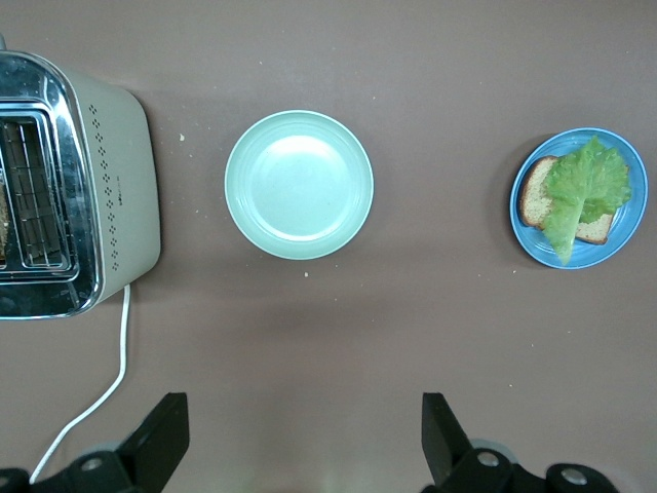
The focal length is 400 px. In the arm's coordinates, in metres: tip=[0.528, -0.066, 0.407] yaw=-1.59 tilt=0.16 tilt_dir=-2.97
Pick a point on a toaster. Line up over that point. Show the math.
Toaster: at (80, 215)
Where the gripper would land: (315, 225)
Gap right in the image ≈ -0.217 m
Gap up in the image ≈ 0.048 m
Image right, in the arm's axes = (cos(yaw), sin(yaw)) = (cos(-1.59), sin(-1.59)) = (-0.019, -1.000)
Image up, in the arm's axes = (-sin(yaw), cos(yaw)) = (1.000, -0.019)
Move = gap right × image right + gap up × image up = -0.217 × (-0.019, -1.000) + 0.048 × (1.000, -0.019) = (0.052, 0.216) m
Target = tip + move = (0.528, -0.066) + (0.052, 0.216) = (0.580, 0.150) m
Length of the move = √(0.052² + 0.216²) = 0.222 m
Already lined up (within 0.02 m)? 0.222 ≥ 0.02, so no
